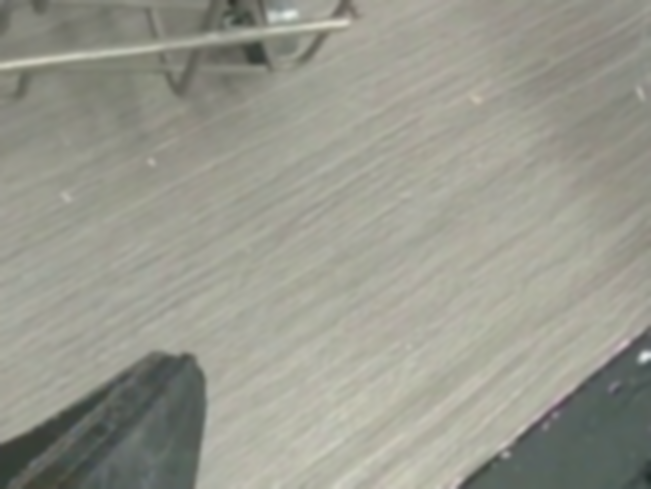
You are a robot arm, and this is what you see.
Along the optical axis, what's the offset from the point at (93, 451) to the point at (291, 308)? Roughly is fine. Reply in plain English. Close to 0.27 meters.
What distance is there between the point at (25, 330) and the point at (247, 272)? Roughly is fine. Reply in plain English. About 0.08 meters.
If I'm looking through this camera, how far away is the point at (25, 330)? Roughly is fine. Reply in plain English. I'd estimate 0.34 meters.
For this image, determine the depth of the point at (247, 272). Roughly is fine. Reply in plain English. The depth is 0.38 meters.
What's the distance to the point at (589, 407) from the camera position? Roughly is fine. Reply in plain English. Close to 0.41 meters.
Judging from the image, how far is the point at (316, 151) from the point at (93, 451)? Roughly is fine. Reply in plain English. Somewhere around 0.30 meters.
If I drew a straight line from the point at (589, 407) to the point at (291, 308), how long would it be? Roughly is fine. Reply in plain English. Somewhere around 0.14 meters.
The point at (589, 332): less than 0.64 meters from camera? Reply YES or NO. YES
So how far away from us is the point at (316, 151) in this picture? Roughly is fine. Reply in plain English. About 0.40 meters from the camera.
